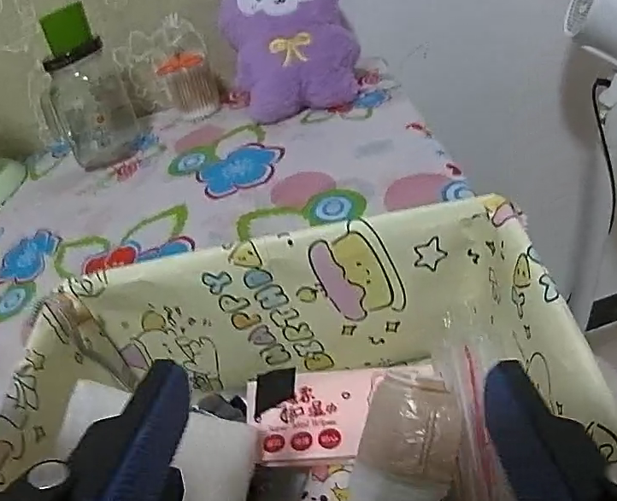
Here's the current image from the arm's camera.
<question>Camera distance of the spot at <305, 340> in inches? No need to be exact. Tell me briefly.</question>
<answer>It's roughly 9 inches from the lens.</answer>
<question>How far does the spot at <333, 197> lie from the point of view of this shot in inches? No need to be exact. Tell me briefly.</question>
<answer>16 inches or so.</answer>
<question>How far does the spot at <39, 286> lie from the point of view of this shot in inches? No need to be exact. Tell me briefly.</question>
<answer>It's 16 inches away.</answer>
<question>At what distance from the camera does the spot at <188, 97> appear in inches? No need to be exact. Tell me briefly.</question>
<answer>Close to 23 inches.</answer>
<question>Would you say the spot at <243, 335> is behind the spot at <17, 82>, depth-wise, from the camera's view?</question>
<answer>No.</answer>
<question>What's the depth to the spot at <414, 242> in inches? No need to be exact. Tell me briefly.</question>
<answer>About 8 inches.</answer>
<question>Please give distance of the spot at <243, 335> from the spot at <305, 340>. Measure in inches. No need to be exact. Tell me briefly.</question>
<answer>Roughly 1 inch in a straight line.</answer>
